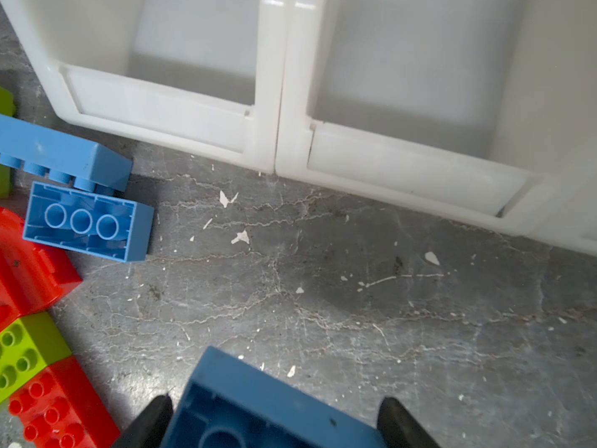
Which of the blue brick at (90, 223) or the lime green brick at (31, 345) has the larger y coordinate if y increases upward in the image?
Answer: the blue brick
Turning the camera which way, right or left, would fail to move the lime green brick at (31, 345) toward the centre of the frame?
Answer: right
